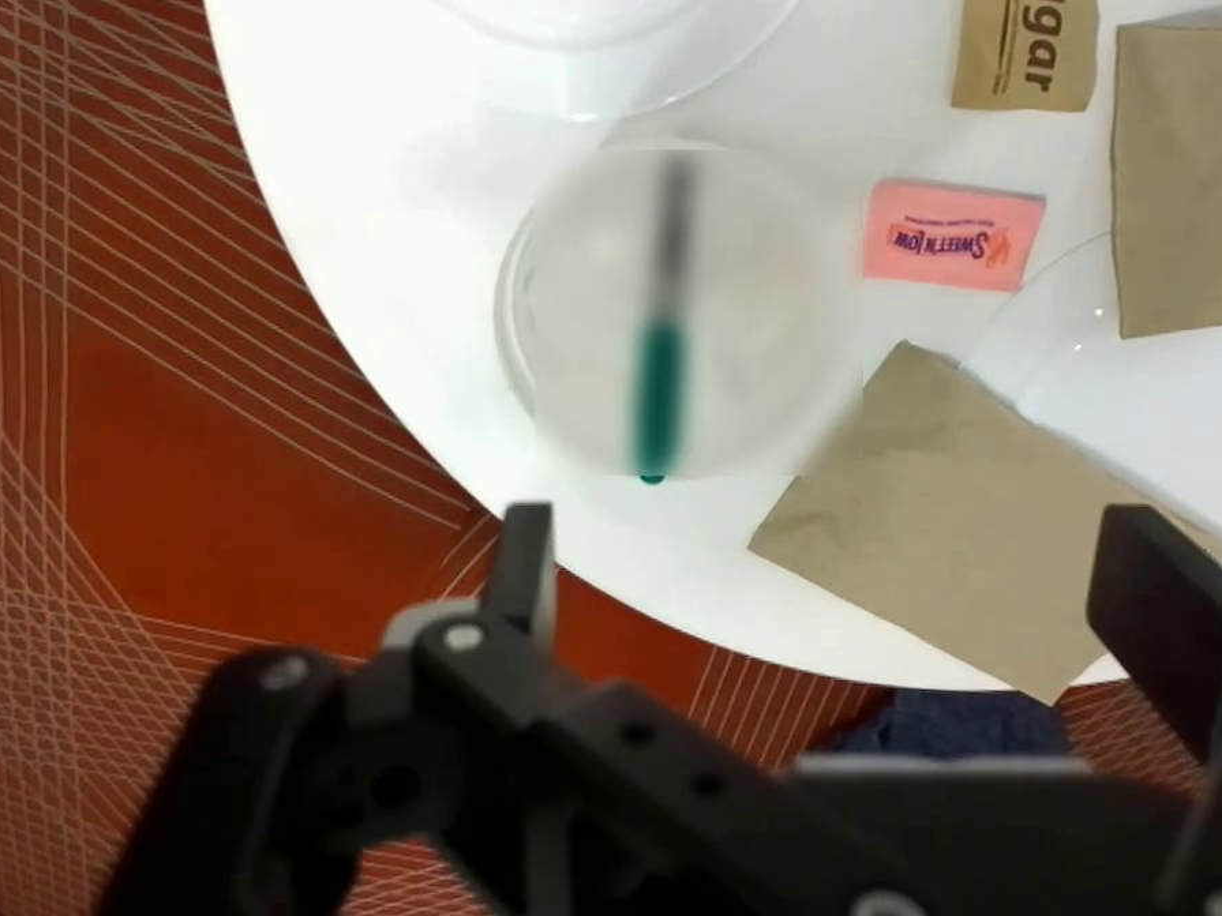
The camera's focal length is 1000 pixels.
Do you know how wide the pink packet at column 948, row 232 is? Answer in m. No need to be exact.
0.04 m
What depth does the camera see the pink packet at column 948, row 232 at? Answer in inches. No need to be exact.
14 in
